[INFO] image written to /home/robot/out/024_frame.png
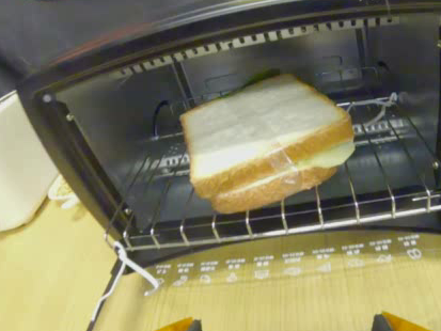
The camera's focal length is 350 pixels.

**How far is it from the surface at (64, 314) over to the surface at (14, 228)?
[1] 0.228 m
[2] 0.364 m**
1

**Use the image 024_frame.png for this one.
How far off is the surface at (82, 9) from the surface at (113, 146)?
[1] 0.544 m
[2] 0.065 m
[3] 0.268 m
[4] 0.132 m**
1

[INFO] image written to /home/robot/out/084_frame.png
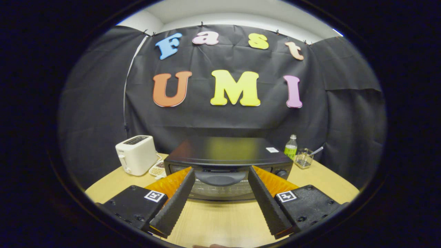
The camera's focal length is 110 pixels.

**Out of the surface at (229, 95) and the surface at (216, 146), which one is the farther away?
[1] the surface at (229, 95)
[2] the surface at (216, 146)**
1

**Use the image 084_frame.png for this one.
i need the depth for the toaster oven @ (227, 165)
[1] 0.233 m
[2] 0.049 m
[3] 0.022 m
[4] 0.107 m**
1

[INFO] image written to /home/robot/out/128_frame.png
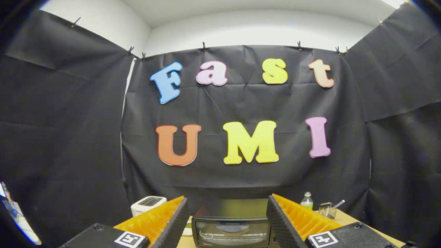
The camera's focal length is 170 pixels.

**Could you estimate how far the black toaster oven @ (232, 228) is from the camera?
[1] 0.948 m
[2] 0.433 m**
2

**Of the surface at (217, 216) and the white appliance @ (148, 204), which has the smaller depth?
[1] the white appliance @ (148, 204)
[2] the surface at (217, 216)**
2

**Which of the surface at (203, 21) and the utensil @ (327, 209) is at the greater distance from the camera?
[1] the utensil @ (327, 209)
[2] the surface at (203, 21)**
2

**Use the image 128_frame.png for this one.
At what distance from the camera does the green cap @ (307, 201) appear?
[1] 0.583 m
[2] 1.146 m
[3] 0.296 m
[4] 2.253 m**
1

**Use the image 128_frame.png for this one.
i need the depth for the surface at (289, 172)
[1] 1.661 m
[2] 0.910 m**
2

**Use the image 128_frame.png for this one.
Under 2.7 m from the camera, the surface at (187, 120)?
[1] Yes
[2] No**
1

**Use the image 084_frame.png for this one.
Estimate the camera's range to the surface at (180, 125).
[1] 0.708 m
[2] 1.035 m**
1

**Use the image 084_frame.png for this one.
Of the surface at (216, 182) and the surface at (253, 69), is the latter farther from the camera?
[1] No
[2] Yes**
2

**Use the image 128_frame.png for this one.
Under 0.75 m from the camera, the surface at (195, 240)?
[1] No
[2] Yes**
2

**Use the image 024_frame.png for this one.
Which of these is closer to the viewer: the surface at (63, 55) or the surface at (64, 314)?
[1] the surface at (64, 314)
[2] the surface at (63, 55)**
2

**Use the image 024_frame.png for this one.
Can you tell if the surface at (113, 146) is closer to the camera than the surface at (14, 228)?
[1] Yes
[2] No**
1

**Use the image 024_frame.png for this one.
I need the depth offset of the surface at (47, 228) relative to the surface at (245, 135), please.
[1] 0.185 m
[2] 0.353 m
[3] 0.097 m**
1

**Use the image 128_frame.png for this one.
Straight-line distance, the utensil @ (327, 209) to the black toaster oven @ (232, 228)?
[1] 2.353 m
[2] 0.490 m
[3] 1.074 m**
2

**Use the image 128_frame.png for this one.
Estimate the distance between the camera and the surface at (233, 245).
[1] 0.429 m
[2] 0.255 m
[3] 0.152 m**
1

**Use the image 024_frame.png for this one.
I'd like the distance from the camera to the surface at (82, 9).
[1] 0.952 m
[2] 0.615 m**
2

